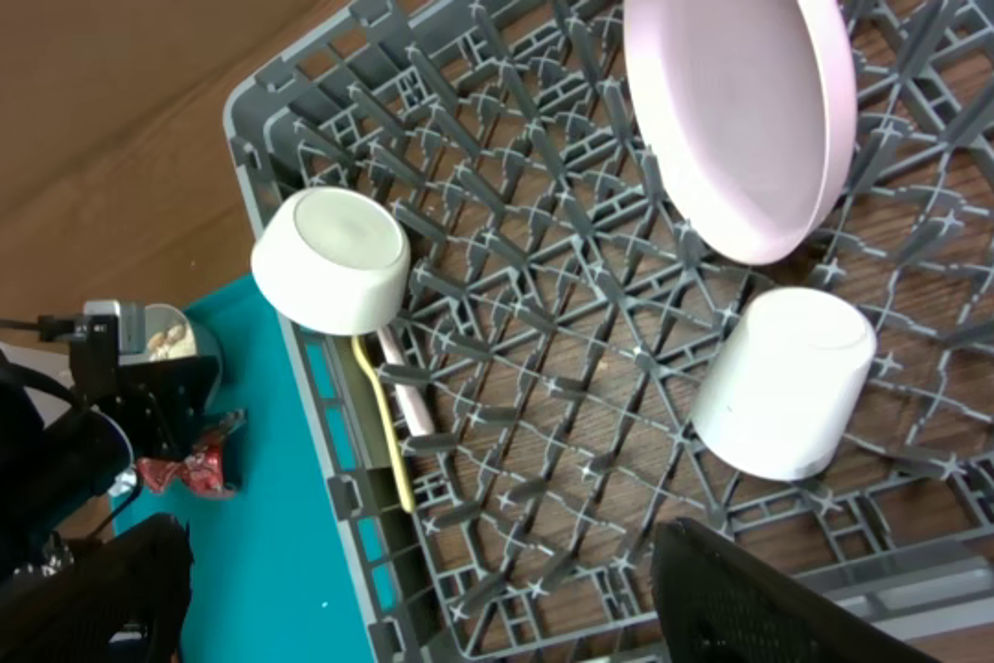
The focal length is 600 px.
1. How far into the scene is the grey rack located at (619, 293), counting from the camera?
0.410 meters.
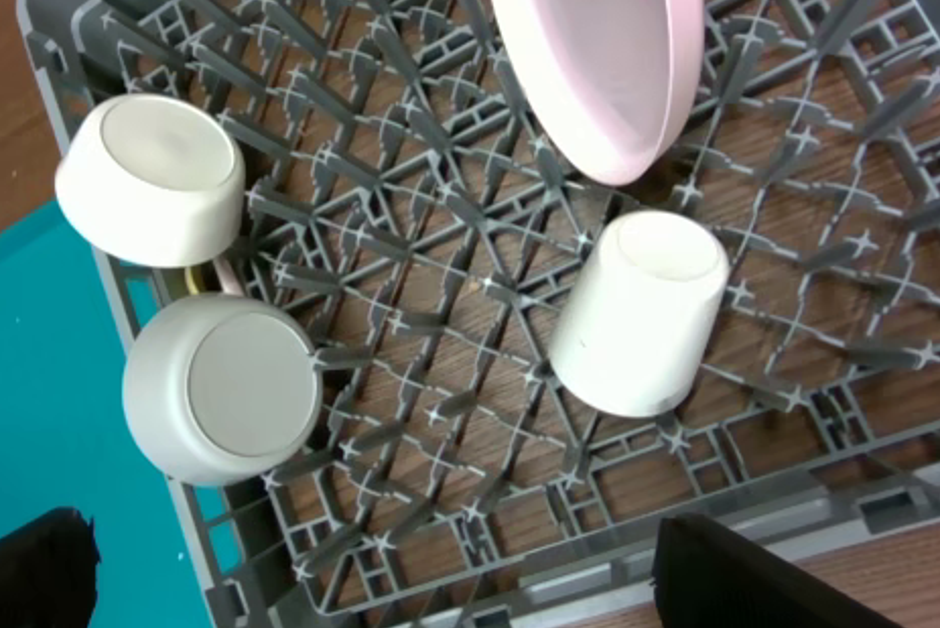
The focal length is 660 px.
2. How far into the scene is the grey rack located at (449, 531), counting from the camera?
0.411 meters.
